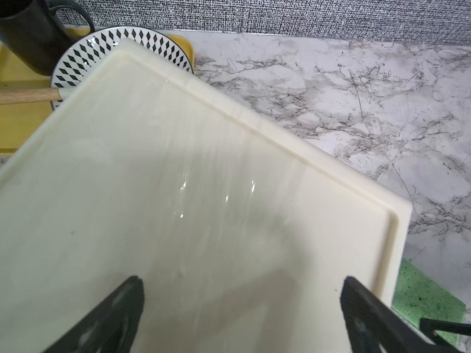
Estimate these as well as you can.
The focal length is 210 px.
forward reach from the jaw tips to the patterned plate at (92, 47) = 31.1 centimeters
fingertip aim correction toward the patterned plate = Left by 22.6 centimeters / up by 9.3 centimeters
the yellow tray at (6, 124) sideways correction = Left by 33.8 centimeters
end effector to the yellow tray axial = 24.0 centimeters
